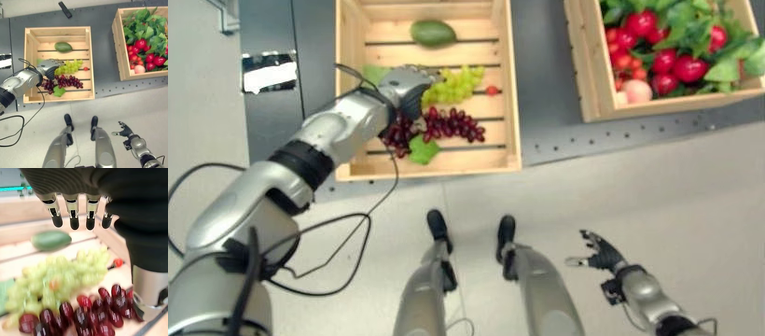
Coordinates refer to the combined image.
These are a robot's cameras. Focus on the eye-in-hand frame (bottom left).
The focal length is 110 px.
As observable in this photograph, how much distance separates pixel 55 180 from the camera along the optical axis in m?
0.073

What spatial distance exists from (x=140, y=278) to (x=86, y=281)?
0.522ft

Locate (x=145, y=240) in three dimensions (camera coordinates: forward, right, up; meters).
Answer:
(0.059, 0.034, 0.006)

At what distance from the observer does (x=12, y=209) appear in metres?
0.305

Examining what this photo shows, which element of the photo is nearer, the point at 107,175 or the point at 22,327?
the point at 107,175

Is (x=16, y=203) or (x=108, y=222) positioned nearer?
(x=108, y=222)

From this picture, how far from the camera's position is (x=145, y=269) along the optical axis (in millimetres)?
71

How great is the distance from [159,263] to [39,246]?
12.12 inches

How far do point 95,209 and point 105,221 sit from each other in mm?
28

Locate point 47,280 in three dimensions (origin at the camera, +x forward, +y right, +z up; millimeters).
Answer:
(213, -69, -55)

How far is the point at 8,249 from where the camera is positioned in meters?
0.326

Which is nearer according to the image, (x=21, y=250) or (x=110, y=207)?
(x=110, y=207)

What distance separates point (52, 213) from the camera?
0.141m

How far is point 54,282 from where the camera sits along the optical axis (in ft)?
0.683

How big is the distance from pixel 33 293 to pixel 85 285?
9.9cm

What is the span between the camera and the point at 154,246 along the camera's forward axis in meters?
0.059

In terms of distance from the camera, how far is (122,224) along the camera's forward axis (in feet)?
0.218
